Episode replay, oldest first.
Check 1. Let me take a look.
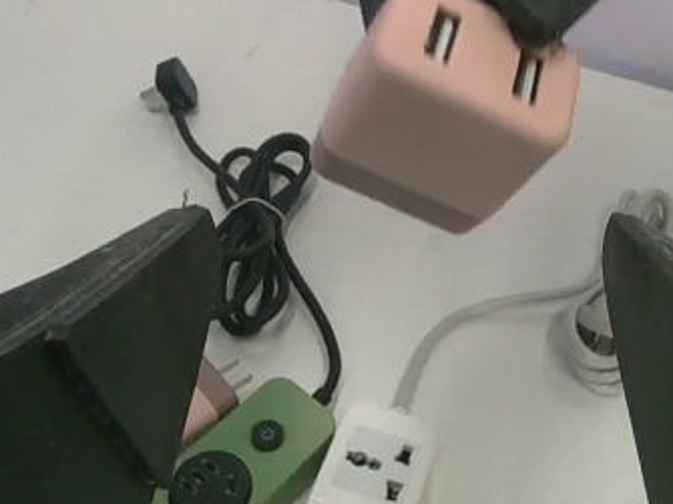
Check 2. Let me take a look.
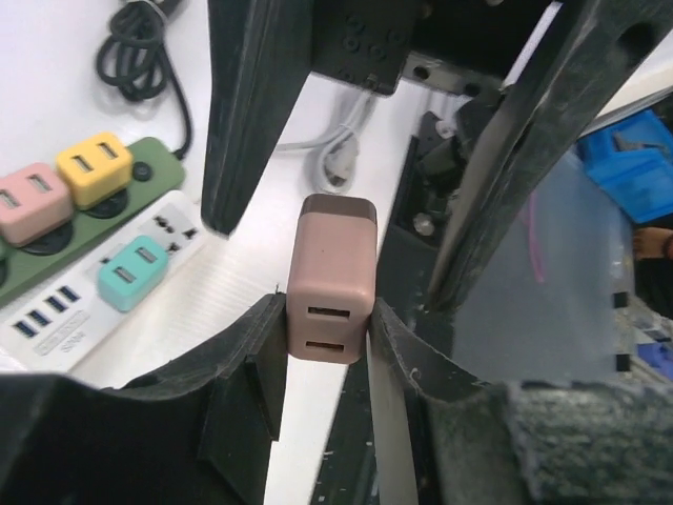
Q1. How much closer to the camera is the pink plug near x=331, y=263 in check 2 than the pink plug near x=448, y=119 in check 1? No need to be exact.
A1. 21 millimetres

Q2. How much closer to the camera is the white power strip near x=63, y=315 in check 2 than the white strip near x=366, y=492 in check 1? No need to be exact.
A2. 93 millimetres

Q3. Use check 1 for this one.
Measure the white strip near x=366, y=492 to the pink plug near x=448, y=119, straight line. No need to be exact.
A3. approx. 277 millimetres

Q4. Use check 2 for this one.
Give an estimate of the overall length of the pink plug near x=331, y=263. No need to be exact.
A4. approx. 55 millimetres

